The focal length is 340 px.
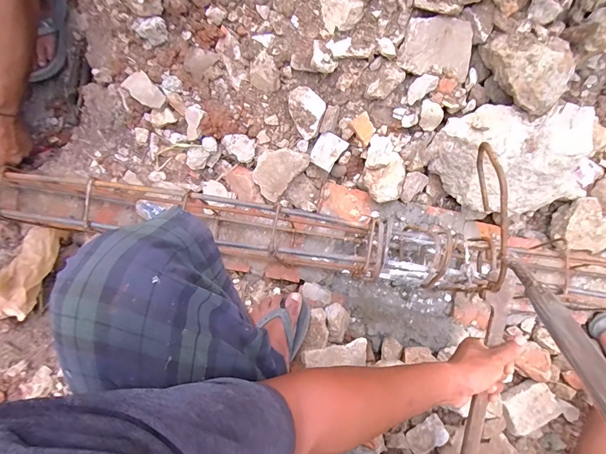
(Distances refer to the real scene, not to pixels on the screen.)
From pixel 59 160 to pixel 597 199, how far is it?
1.164 metres

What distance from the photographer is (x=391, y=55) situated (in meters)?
0.642

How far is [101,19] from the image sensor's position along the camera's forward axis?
26.74 inches

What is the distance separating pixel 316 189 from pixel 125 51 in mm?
469

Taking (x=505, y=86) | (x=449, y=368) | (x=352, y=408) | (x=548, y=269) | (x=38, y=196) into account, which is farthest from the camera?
(x=38, y=196)

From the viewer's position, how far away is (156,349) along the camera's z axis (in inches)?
10.68

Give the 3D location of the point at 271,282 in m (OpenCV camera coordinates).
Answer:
(-0.068, 0.122, 0.740)

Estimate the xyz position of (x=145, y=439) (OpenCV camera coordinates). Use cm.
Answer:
(-9.0, 12.2, 19.6)

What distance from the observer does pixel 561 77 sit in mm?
563

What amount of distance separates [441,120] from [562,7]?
25.5 cm

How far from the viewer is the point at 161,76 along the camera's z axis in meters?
0.691

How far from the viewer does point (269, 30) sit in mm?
692

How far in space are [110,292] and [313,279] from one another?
50.1cm

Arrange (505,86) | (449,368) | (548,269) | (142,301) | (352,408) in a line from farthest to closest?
(548,269), (505,86), (449,368), (352,408), (142,301)

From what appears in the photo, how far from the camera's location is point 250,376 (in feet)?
1.137

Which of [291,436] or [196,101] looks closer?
[291,436]

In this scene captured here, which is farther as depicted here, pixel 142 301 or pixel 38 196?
pixel 38 196

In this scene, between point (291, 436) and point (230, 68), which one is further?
point (230, 68)

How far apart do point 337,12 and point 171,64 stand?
34.2 cm

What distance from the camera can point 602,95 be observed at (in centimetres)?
65.2

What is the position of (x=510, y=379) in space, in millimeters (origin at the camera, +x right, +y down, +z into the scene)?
(419, 307, 662)

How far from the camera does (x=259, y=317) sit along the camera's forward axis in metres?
0.648

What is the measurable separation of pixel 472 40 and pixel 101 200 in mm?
813
